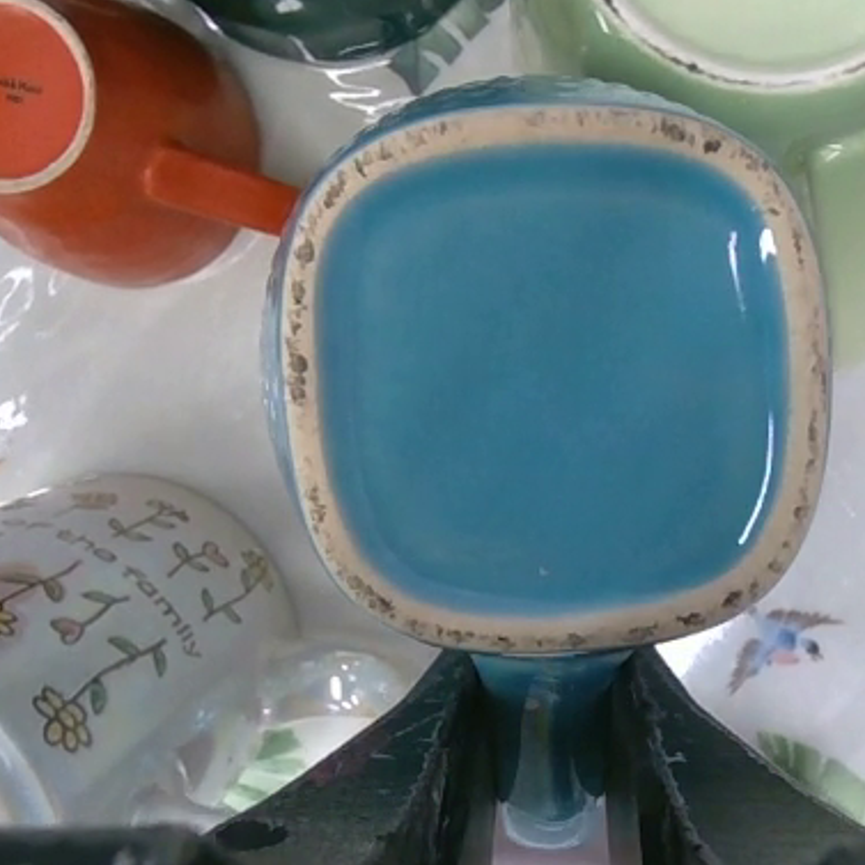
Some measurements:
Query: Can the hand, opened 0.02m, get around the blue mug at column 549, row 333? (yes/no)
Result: no
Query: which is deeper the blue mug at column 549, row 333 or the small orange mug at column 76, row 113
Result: small orange mug
